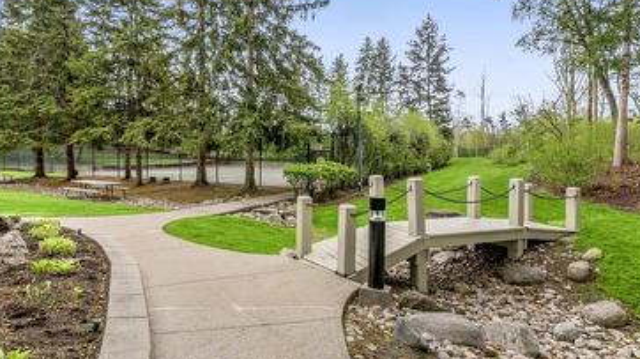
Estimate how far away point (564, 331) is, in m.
5.113
